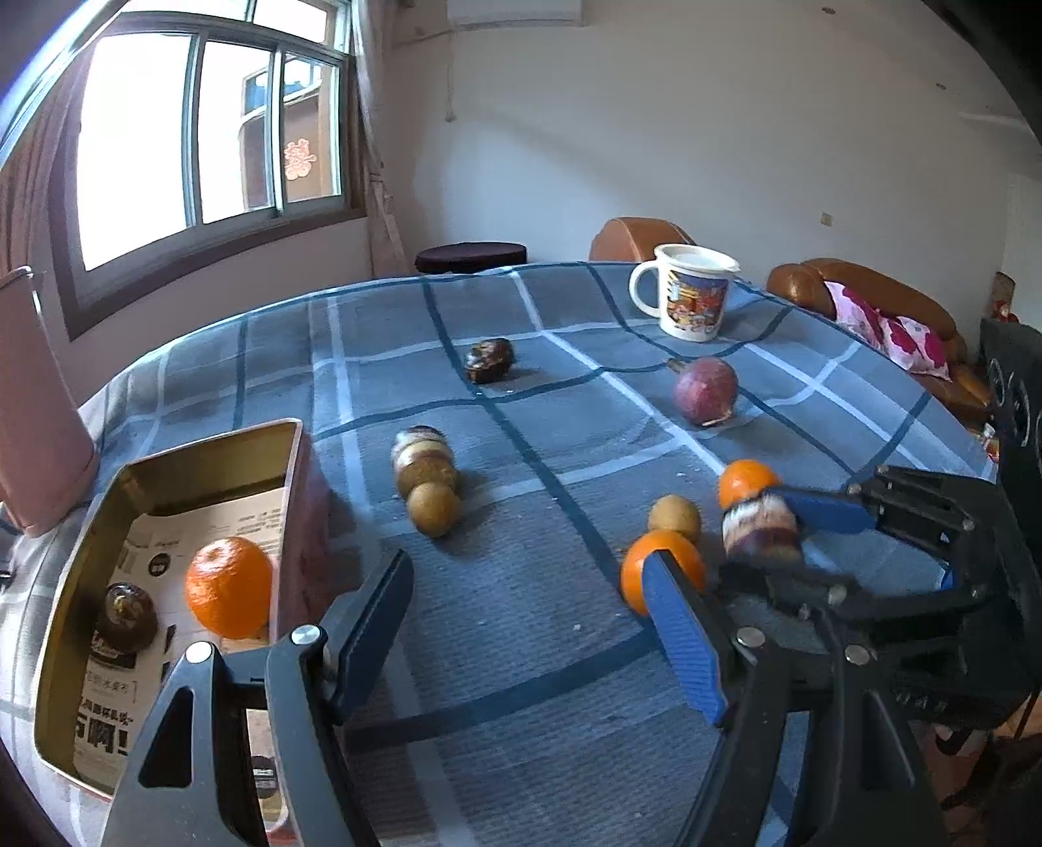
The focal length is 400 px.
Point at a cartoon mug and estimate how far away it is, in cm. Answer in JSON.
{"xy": [696, 277], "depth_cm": 36.8}
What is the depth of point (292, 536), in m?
0.135
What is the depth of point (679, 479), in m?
0.228
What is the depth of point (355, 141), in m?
1.621
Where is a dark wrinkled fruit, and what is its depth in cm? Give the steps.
Position in the image: (490, 359)
Opposite edges: (466, 364), (514, 356)
Apparent size = √((514 - 466)² + (364 - 356)²) = 49 px
True size ≈ 4.0 cm
Depth = focal length × true size / apparent size = 400 × 4.0 / 49 = 32.7 cm
